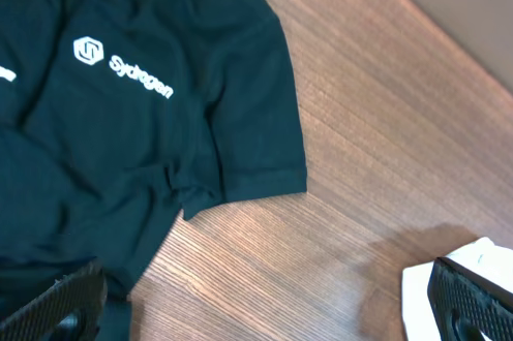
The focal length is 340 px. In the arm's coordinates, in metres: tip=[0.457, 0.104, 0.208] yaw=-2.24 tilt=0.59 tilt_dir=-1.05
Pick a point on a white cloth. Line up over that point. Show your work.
White cloth: at (490, 259)
Going straight down, the gripper lands at: (210, 213)
Gap right in the image ≈ 0.304 m
Gap up in the image ≈ -0.055 m
Image right, in the arm's axes = (cos(yaw), sin(yaw)) = (cos(-2.24), sin(-2.24)) = (-0.620, -0.784)
Image up, in the arm's axes = (-sin(yaw), cos(yaw)) = (0.784, -0.620)
Move = gap right * image right + gap up * image up = 0.304 * (-0.620, -0.784) + (-0.055) * (0.784, -0.620) = (-0.232, -0.204) m
Goal = tip + move = (0.457, 0.104) + (-0.232, -0.204) = (0.225, -0.100) m
Distance to move = sqrt((-0.232)^2 + (-0.204)^2) = 0.309 m
Lined up to begin with (within 0.02 m)? 0.309 >= 0.02, so no
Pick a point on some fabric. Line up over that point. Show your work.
Fabric: at (118, 117)
Going straight down, the gripper lands at: (210, 213)
Gap right in the image ≈ -0.081 m
Gap up in the image ≈ 0.084 m
Image right, in the arm's axes = (cos(yaw), sin(yaw)) = (cos(-2.24), sin(-2.24)) = (-0.620, -0.784)
Image up, in the arm's axes = (-sin(yaw), cos(yaw)) = (0.784, -0.620)
Move = gap right * image right + gap up * image up = -0.081 * (-0.620, -0.784) + 0.084 * (0.784, -0.620) = (0.116, 0.011) m
Goal = tip + move = (0.457, 0.104) + (0.116, 0.011) = (0.573, 0.115) m
Distance to move = sqrt(0.116^2 + 0.011^2) = 0.117 m
Lined up to begin with (within 0.02 m)? 0.117 >= 0.02, so no
